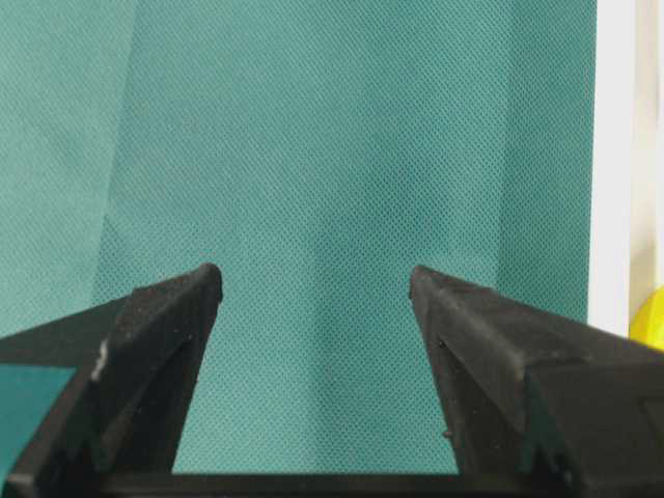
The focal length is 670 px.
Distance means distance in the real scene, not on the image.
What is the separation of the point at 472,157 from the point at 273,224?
7.0 cm

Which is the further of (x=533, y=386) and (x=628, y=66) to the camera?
(x=628, y=66)

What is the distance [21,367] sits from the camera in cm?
8.7

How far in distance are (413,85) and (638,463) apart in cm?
16.8

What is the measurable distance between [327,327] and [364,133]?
6.5 centimetres

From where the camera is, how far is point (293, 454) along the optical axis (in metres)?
0.208

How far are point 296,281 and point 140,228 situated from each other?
5.1 cm

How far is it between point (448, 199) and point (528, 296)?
1.61 inches

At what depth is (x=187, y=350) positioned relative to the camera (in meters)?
0.133

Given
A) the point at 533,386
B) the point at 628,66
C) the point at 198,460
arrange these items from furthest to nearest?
the point at 198,460 → the point at 628,66 → the point at 533,386

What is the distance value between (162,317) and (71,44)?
0.140 m

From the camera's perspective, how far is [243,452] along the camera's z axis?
207mm

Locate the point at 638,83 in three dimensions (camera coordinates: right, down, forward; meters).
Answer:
(0.106, -0.060, 0.230)

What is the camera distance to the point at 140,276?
20.9 centimetres

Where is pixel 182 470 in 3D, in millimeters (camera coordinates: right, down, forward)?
(-44, 64, 205)

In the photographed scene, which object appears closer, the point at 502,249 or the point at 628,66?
the point at 628,66

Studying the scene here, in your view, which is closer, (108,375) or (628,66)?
(108,375)

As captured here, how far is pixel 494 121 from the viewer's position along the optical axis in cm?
22.5

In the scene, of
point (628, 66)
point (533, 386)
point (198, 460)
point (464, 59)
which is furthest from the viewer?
point (464, 59)

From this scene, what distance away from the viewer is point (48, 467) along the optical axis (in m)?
0.077

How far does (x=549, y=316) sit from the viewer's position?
0.112m

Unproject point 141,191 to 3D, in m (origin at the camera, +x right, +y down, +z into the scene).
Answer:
(-0.059, -0.021, 0.212)

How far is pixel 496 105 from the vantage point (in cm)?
22.6
